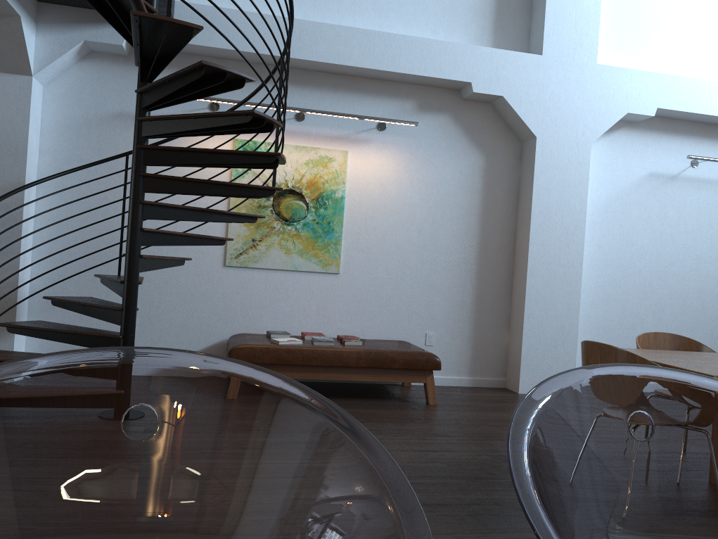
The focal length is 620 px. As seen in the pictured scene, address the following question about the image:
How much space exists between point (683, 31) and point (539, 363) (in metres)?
3.99

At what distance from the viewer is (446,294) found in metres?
6.32

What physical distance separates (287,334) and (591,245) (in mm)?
3386

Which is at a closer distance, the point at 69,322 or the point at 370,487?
the point at 370,487

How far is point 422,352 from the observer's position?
537cm

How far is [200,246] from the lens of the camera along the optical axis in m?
5.82

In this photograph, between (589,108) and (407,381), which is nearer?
(407,381)

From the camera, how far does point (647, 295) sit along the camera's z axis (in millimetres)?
6774

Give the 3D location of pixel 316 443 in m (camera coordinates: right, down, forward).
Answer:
(-0.04, 0.18, 0.64)

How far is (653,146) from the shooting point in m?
6.76

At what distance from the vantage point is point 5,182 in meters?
5.20

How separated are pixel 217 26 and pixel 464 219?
296cm

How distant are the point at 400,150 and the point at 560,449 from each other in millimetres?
5623

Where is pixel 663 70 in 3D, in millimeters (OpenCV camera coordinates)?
(3309, -2166, 6774)

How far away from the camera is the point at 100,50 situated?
18.2 feet

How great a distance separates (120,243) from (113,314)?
3.31ft

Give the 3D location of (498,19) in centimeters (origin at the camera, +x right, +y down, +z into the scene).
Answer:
(142, -256, 638)

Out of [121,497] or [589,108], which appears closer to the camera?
[121,497]

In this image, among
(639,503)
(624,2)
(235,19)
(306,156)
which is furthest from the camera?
(624,2)

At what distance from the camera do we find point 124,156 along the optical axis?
5162 mm

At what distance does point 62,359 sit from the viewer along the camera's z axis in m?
0.66

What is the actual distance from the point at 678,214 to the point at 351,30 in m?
4.05

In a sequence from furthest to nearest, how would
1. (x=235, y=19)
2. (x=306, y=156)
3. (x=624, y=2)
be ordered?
(x=624, y=2) > (x=306, y=156) > (x=235, y=19)
